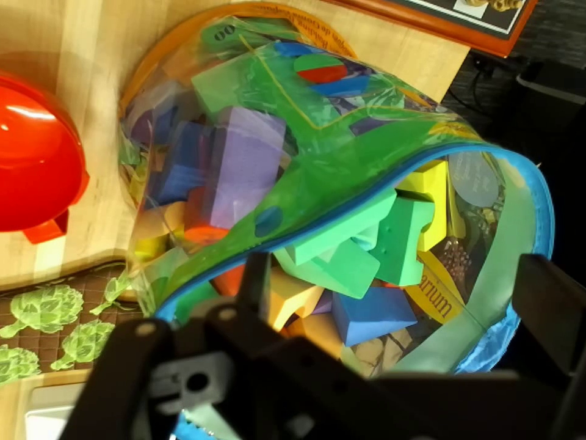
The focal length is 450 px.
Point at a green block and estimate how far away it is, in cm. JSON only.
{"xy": [410, 216], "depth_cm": 39.4}
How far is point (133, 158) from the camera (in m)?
0.390
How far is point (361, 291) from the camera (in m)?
0.359
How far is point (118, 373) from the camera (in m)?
0.091
